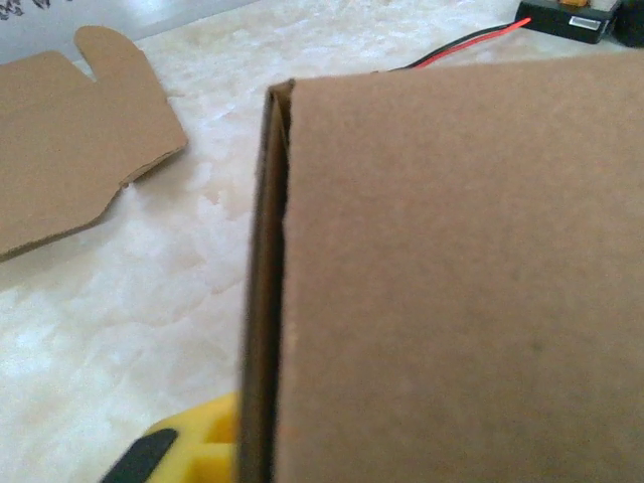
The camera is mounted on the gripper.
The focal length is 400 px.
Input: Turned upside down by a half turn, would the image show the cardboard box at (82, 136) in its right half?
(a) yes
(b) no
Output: a
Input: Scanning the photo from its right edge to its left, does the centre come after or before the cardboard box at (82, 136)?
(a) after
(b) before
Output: b
